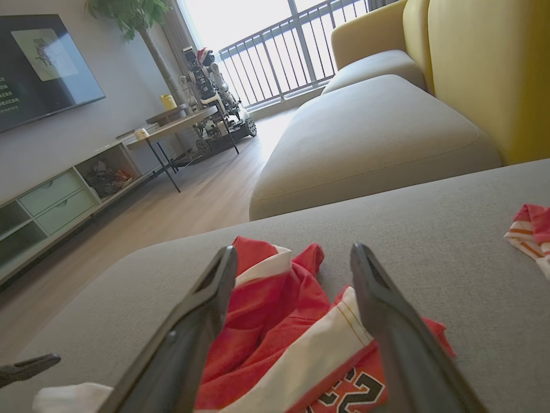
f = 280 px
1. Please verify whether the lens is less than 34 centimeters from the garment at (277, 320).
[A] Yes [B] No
[A] Yes
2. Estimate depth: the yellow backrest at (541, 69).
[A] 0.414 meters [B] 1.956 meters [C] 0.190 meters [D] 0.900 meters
[A] 0.414 meters
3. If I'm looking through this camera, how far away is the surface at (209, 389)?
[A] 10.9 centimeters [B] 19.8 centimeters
[B] 19.8 centimeters
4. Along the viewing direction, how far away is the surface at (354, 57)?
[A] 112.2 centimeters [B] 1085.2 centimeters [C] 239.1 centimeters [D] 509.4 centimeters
[C] 239.1 centimeters
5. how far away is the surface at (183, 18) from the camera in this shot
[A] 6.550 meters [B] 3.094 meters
[B] 3.094 meters
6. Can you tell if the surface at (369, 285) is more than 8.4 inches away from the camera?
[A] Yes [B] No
[B] No
